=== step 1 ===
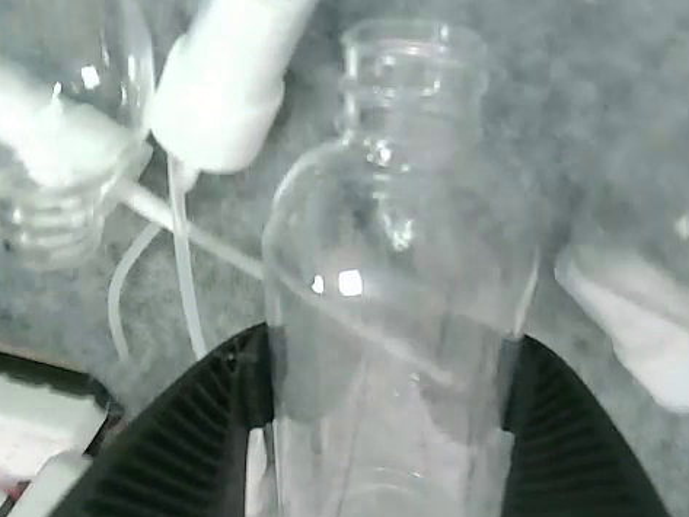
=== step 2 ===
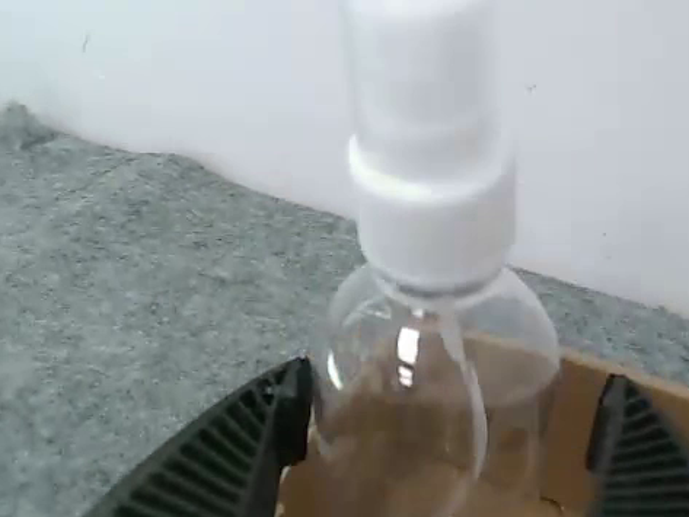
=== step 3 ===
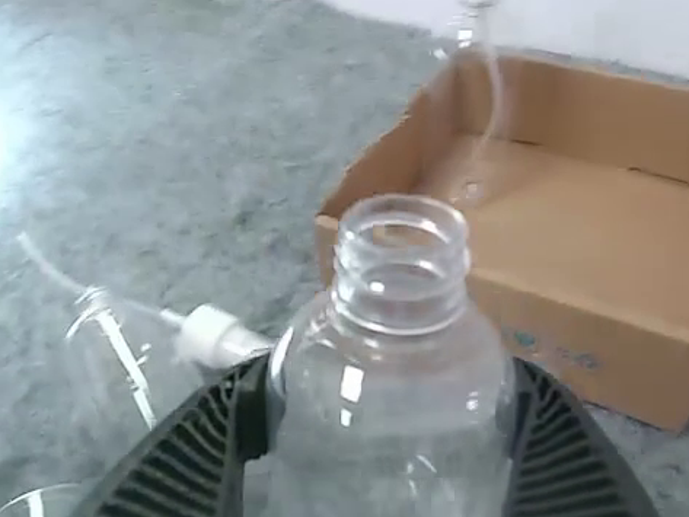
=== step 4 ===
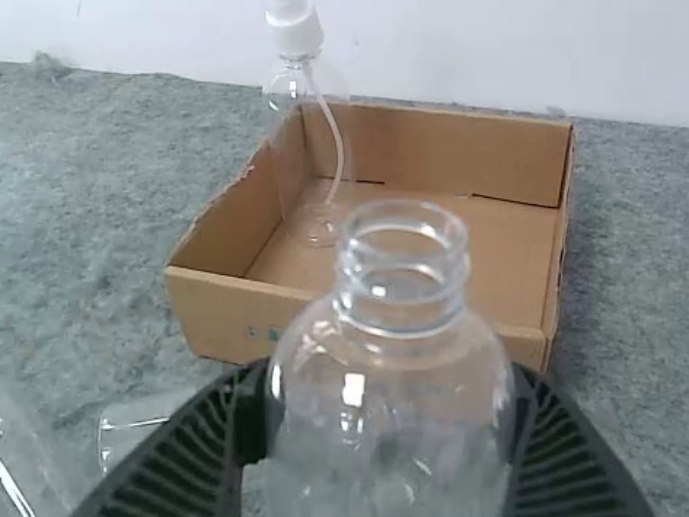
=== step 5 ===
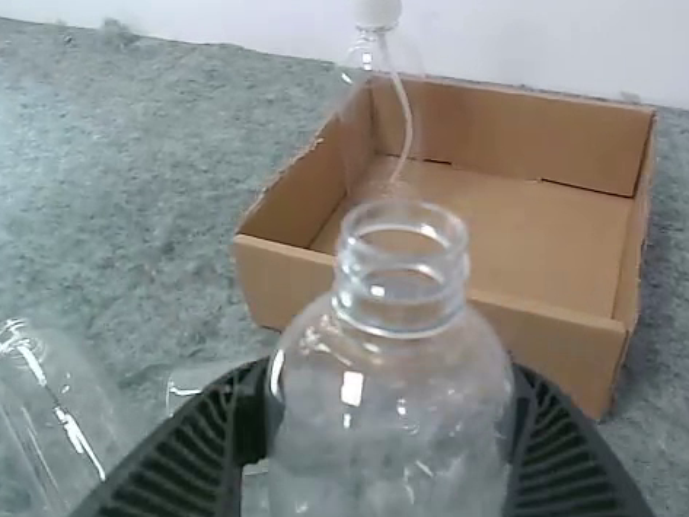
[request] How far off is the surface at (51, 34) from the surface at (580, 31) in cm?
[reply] 44.3 cm
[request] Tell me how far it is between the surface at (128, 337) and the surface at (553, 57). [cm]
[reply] 32.2 cm
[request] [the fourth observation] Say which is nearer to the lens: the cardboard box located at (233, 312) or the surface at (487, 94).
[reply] the cardboard box located at (233, 312)
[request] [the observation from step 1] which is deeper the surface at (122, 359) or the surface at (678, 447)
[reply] the surface at (122, 359)
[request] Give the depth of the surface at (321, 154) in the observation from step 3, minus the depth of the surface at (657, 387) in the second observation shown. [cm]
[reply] 26.6 cm
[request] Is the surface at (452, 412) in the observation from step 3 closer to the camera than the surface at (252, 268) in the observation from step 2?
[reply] yes
